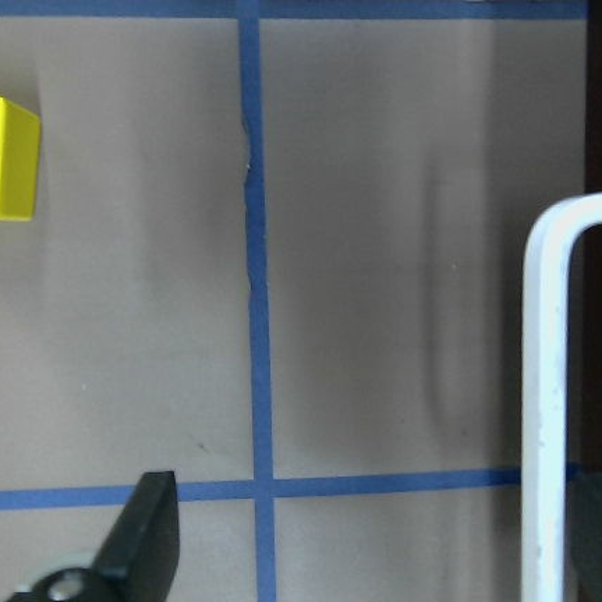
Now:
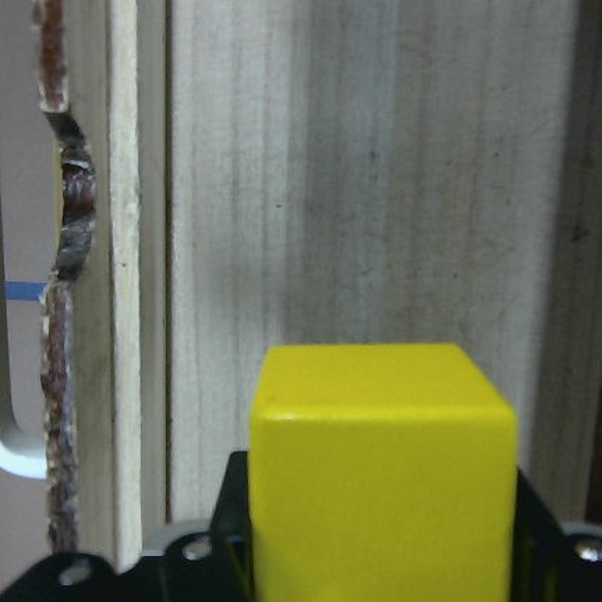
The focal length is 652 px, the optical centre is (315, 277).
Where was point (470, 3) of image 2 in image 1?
out of view
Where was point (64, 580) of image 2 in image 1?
on the gripper
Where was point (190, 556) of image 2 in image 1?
on the gripper
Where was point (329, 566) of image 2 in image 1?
out of view
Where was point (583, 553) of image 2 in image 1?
on the gripper
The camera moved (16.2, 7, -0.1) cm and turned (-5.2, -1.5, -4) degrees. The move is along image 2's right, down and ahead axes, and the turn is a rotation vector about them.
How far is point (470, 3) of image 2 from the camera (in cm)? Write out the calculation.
Match in image 1: out of view, so can't triangulate
Depth by eye ≈ 21.3 cm
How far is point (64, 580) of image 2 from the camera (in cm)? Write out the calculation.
Match in image 1: it moves with the camera, so can't triangulate
Depth by eye ≈ 10.1 cm
